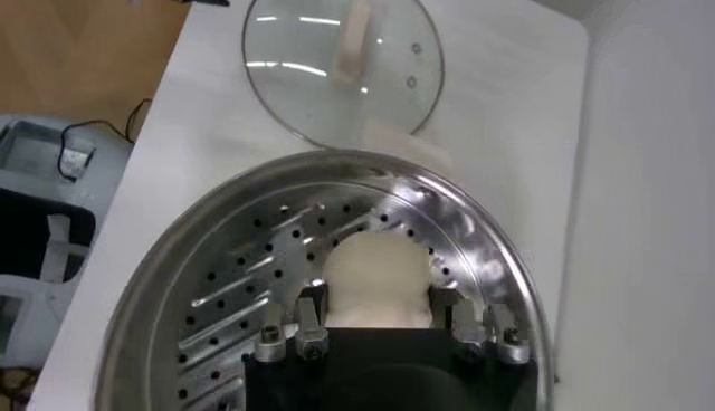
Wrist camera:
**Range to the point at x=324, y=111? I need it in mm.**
482 mm

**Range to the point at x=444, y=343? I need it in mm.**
154 mm

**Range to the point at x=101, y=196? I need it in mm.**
851 mm

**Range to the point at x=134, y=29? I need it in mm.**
1144 mm

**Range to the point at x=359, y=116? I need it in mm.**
491 mm

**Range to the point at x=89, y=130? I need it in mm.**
887 mm

